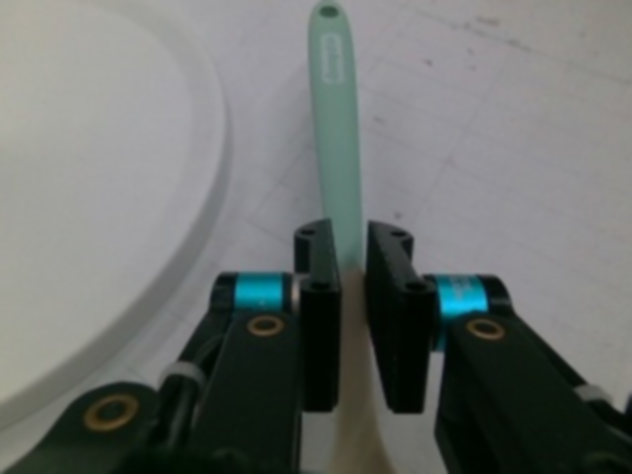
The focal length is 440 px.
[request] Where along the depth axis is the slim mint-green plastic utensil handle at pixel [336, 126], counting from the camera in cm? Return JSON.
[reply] {"value_cm": 12.0}
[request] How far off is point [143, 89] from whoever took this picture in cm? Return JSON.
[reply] {"value_cm": 16.9}
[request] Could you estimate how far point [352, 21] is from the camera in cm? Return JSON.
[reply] {"value_cm": 20.8}
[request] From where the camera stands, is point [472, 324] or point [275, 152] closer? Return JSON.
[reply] {"value": "point [472, 324]"}
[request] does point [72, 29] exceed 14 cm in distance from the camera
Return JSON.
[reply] {"value": true}
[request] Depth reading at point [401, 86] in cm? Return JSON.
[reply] {"value_cm": 18.5}
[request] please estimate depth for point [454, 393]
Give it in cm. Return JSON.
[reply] {"value_cm": 7.1}
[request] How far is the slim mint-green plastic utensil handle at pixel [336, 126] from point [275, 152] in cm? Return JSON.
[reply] {"value_cm": 5.1}
